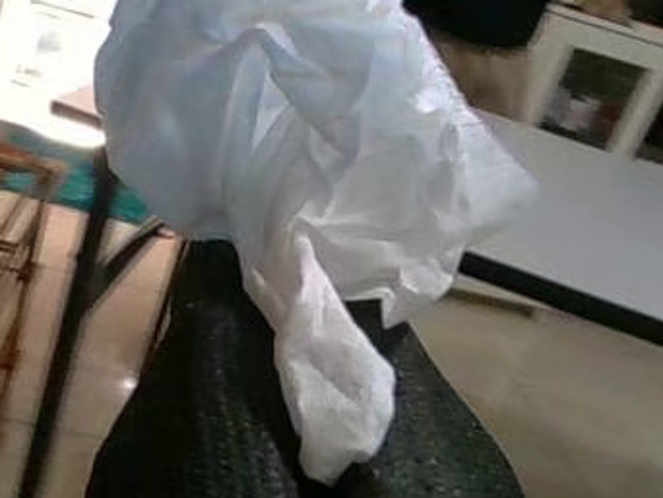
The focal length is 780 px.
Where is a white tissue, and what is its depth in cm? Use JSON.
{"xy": [287, 119], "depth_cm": 7.9}
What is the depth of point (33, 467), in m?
0.849
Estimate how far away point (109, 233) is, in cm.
77.6
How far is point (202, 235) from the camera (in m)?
0.086
